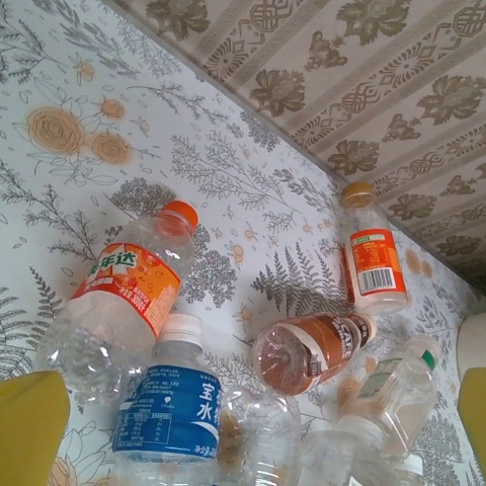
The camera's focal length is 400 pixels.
1. Is the gripper located left or right of the white-capped blue-label bottle located at column 169, row 415 in the camera view?
right
2. How should the gripper move sideways to get away from the orange-label bottle located at column 126, row 294: to the left or to the right?
right
3. Picture-wise, is the white-capped blue-label bottle located at column 169, row 415 up or down from the orange-label bottle located at column 126, row 294?
down
